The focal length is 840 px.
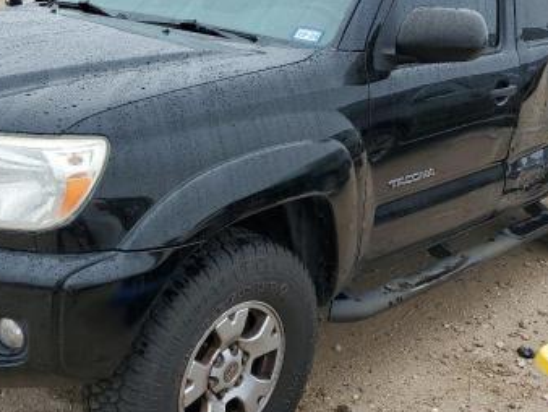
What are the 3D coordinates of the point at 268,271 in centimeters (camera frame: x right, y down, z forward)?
(-2, 20, 252)

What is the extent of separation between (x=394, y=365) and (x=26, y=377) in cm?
194

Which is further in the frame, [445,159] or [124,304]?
[445,159]

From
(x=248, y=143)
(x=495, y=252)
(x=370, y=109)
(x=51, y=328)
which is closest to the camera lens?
(x=51, y=328)

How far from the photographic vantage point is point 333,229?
2.81 metres

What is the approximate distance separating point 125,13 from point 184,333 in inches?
62.0

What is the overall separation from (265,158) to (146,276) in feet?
1.76

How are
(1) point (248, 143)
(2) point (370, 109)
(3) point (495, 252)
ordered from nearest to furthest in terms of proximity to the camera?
(1) point (248, 143) → (2) point (370, 109) → (3) point (495, 252)

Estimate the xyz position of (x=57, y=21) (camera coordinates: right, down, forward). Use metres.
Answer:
(-0.82, -0.70, 3.18)

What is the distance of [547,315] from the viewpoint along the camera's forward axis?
4395 mm

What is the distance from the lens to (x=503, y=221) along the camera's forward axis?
163 inches

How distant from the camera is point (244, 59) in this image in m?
2.69

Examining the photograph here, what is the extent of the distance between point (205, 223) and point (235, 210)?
5.2 inches

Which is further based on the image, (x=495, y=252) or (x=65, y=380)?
(x=495, y=252)

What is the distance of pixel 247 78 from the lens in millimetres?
2535

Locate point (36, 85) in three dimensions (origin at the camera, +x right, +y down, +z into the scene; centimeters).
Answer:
(-66, -33, 230)

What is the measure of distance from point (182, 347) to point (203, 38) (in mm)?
1191

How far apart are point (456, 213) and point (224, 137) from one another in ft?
5.01

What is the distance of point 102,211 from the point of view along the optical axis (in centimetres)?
210

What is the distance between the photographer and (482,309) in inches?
173

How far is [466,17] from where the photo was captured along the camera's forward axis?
2771 millimetres

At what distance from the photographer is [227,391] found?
2.58 metres
